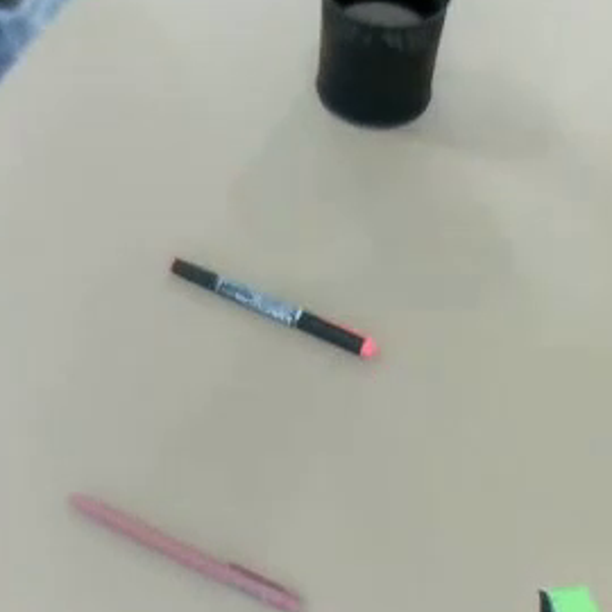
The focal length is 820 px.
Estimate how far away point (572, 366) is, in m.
0.48
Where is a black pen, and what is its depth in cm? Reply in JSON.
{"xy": [205, 279], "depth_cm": 48.8}
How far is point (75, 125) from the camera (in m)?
0.54
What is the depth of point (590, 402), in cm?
47.3
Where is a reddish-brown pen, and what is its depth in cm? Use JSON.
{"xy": [187, 554], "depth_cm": 43.5}
